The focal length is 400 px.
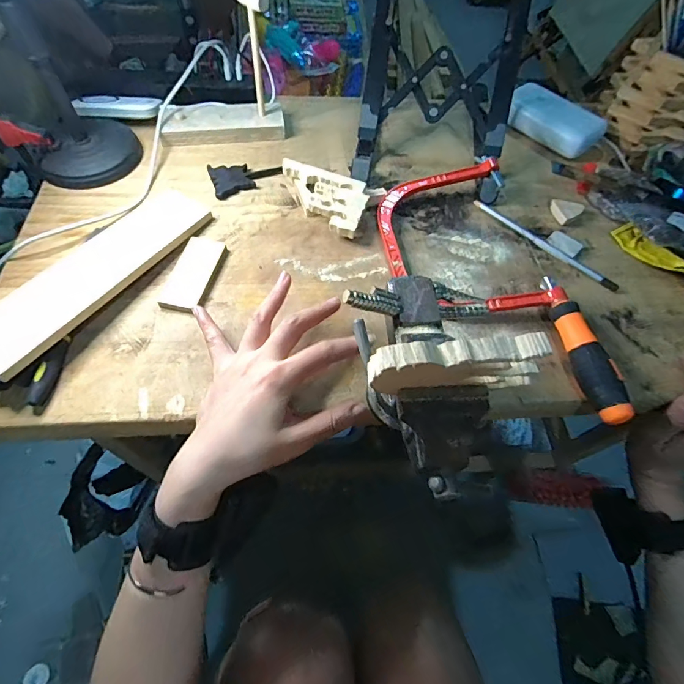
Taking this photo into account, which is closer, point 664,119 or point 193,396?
point 193,396

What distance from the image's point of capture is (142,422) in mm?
307

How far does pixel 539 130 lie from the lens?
0.504 meters

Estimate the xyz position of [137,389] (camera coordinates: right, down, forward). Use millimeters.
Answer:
(-161, 37, 319)

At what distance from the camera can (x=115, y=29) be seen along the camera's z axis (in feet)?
4.473

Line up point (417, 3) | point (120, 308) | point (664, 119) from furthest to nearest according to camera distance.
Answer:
1. point (417, 3)
2. point (664, 119)
3. point (120, 308)

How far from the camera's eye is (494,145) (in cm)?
45.8

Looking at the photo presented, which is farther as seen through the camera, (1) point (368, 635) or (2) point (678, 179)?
(1) point (368, 635)

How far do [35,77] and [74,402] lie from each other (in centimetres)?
156.8

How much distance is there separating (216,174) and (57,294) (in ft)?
0.665

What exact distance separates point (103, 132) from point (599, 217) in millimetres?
567

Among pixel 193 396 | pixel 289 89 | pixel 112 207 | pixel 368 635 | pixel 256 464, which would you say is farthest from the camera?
pixel 289 89

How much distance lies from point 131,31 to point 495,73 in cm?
149.9

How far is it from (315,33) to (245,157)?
1.187m

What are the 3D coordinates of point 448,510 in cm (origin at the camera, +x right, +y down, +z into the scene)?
(22.4, 35.6, 85.5)

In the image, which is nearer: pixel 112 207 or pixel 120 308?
pixel 120 308

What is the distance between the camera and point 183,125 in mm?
465

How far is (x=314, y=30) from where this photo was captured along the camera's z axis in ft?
4.430

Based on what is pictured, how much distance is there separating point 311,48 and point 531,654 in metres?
1.691

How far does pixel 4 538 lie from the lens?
0.765 meters

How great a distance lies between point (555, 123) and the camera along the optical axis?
19.46 inches

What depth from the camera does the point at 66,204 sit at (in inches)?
16.21

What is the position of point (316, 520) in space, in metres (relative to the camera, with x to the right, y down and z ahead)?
(-0.054, 0.377, 0.855)
